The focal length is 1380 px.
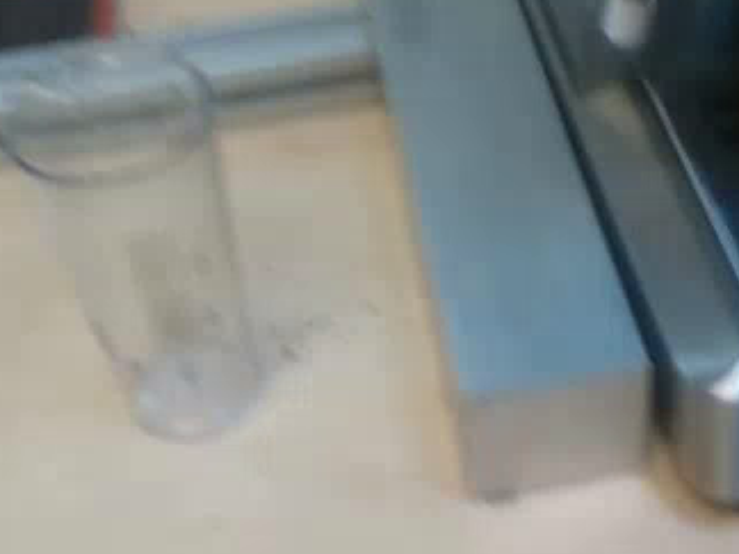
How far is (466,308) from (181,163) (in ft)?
0.285

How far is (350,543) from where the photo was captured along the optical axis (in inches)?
15.04

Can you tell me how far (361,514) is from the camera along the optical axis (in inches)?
15.29

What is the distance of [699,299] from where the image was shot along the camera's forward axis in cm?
36.2

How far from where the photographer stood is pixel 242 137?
0.511m

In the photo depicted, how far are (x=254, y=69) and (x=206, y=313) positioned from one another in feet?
0.492

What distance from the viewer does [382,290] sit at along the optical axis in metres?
0.449

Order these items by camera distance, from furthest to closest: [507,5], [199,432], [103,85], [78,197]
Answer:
[507,5] > [199,432] > [103,85] > [78,197]

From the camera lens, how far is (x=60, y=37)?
0.547 metres

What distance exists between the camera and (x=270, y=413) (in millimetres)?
418

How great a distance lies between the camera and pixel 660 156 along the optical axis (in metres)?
0.400

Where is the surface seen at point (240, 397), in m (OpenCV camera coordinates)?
(-0.038, 0.036, 0.415)

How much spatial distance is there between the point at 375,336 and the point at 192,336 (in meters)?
0.073

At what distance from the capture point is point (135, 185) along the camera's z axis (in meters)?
0.333

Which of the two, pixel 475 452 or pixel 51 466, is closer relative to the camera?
pixel 475 452

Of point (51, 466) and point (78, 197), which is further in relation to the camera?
point (51, 466)

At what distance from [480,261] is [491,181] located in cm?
3.3

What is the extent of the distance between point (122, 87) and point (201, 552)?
0.129 m

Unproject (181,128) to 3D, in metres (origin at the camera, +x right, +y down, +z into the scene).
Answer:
(-0.048, -0.038, 0.361)

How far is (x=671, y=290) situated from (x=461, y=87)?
0.353 ft

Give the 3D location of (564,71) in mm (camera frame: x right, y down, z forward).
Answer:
(61, -65, 434)

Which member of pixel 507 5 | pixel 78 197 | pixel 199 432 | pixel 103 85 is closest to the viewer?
pixel 78 197

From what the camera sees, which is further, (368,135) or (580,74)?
(368,135)
